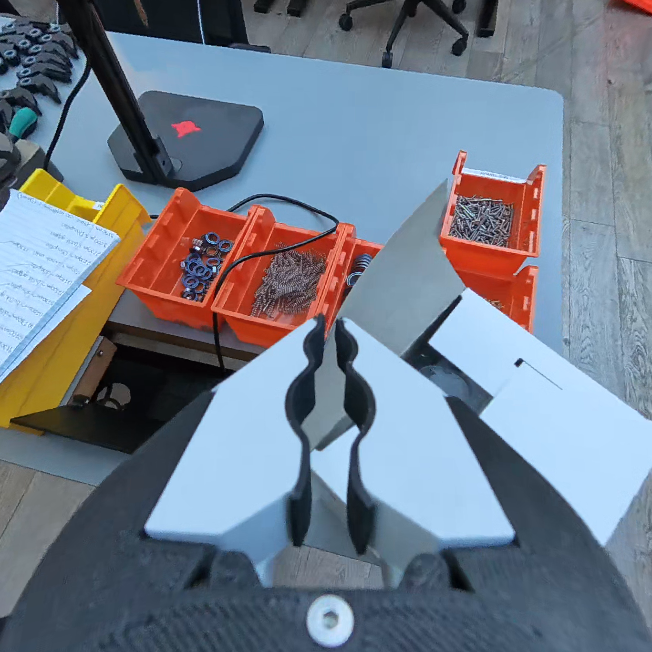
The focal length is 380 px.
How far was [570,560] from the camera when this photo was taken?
0.188 ft

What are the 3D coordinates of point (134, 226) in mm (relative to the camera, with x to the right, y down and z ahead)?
(-232, -116, 482)

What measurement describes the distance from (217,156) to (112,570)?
61.0 centimetres

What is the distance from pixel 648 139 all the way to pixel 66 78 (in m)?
2.138

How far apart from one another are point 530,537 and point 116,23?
4.030 ft

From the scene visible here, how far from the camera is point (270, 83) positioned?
0.699m

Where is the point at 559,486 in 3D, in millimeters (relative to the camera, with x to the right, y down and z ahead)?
(114, 79, 179)

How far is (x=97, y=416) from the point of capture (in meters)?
0.411

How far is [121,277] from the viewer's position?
413 mm

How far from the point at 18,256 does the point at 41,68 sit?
1.708 feet

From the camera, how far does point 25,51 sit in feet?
2.434

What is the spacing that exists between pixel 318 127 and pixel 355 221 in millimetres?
203

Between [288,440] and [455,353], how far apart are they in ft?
0.527

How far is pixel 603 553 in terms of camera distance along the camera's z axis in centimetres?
5.8

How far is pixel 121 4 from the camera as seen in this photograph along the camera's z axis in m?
0.904

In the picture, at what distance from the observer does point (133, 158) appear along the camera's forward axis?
1.927 ft

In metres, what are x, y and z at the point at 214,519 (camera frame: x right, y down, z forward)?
(-0.019, 0.034, 0.064)

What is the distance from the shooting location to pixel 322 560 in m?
0.962
